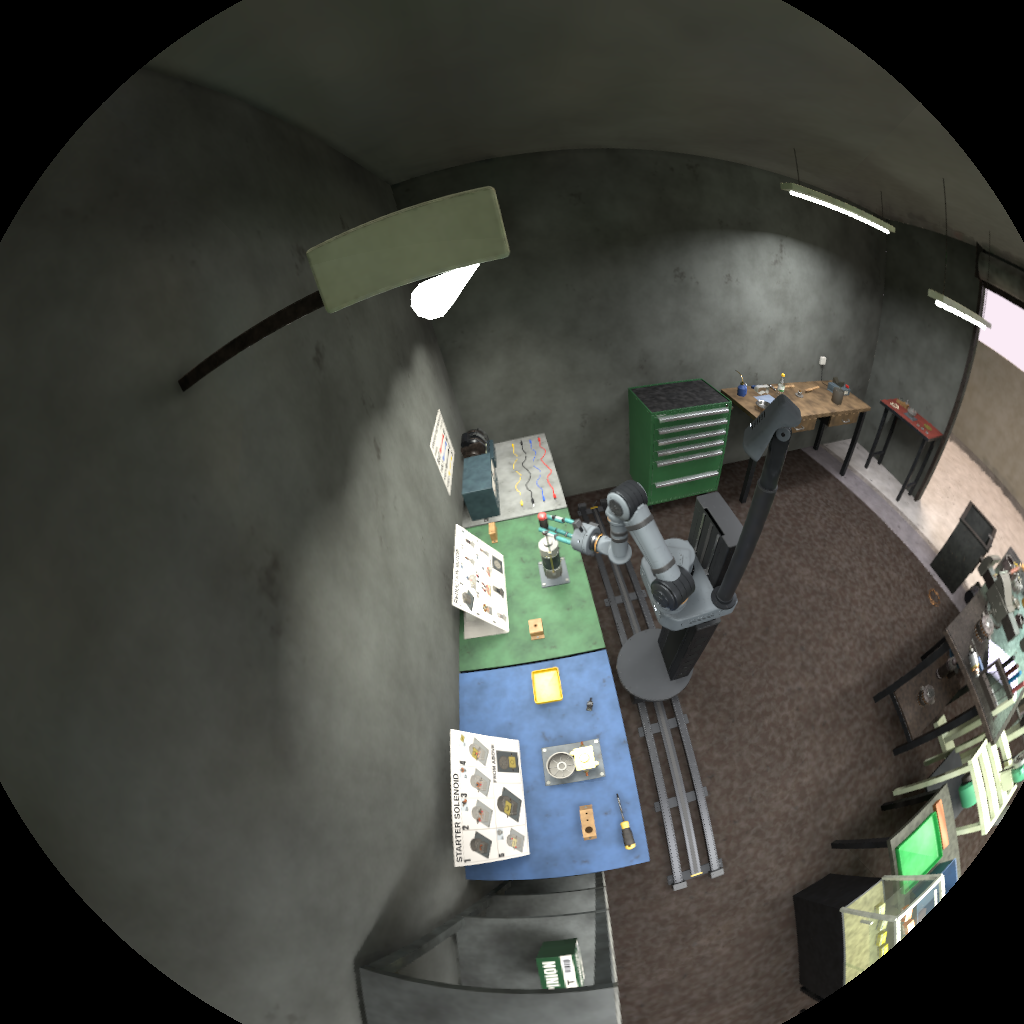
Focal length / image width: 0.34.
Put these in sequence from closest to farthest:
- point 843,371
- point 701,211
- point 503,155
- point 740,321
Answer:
point 503,155, point 701,211, point 740,321, point 843,371

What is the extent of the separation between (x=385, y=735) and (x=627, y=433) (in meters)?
2.73

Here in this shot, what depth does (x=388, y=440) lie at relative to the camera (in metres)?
1.08

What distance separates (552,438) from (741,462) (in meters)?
2.04

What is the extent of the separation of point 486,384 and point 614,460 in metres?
1.30

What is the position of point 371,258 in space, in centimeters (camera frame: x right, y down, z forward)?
(-6.9, -12.4, 13.0)

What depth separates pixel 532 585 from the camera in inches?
59.57

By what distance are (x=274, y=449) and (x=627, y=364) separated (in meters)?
2.47

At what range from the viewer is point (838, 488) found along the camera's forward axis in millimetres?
2422

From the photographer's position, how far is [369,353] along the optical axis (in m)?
1.01

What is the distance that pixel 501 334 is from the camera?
2177mm

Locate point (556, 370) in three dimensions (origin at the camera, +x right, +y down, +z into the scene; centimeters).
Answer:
(32.4, -102.9, 238.2)

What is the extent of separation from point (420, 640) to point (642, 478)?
7.411 ft

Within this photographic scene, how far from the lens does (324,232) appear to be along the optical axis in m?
0.70

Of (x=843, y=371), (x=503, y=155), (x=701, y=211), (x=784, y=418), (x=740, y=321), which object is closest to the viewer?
(x=784, y=418)

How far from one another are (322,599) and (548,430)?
2371 millimetres

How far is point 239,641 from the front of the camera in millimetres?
359

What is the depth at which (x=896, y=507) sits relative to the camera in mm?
2006

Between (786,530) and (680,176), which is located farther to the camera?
(786,530)

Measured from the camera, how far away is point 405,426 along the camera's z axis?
1276mm

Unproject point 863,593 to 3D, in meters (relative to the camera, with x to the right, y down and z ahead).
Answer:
(2.711, 0.629, 1.655)

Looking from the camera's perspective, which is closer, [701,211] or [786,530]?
[701,211]

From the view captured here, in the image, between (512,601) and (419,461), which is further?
(512,601)
